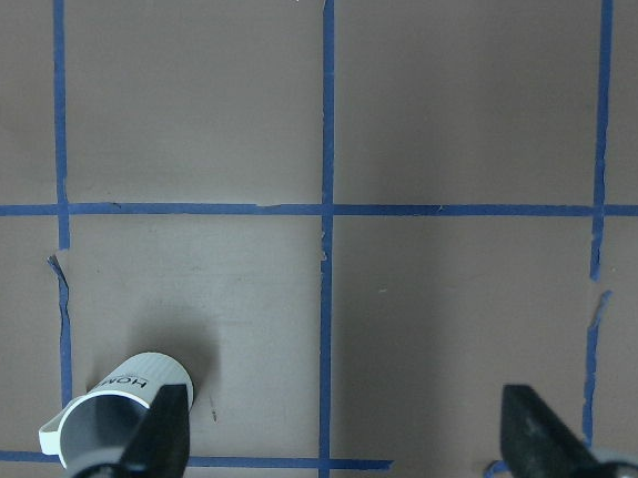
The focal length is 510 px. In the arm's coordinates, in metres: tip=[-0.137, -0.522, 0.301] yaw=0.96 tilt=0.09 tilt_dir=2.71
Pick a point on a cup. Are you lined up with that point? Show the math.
Cup: pixel (100, 419)
Spot straight below the gripper: (324, 269)
Error right in the image: about -0.190 m
Error up in the image: about -0.116 m
Image right, in the arm's axes = (cos(yaw), sin(yaw)) = (cos(0.96), sin(0.96)) = (0.574, 0.819)
Image up, in the arm's axes = (-sin(yaw), cos(yaw)) = (-0.819, 0.574)
Move = error right * image right + error up * image up = -0.190 * (0.574, 0.819) + (-0.116) * (-0.819, 0.574) = (-0.014, -0.222) m
Goal = tip + move = (-0.137, -0.522) + (-0.014, -0.222) = (-0.151, -0.744) m
Length of the move = sqrt((-0.014)^2 + (-0.222)^2) = 0.222 m
Lined up (within 0.02 m)? 0.222 >= 0.02, so no
